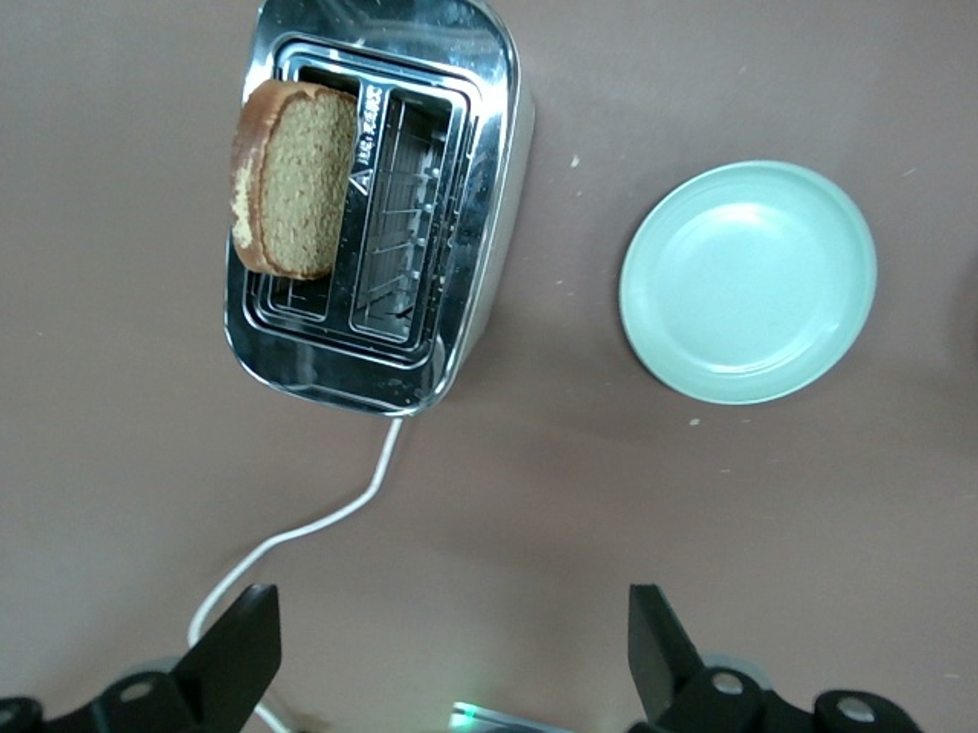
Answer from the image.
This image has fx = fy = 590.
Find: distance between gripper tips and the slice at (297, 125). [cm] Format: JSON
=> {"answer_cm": 25.5}
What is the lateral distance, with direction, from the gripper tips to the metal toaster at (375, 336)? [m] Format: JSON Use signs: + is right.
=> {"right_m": -0.063}
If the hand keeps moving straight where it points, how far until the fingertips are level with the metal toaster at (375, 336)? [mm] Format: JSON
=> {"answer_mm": 204}
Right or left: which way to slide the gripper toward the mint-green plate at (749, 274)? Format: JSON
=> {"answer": "right"}
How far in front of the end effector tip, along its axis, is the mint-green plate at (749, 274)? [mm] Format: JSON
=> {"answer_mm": 345}
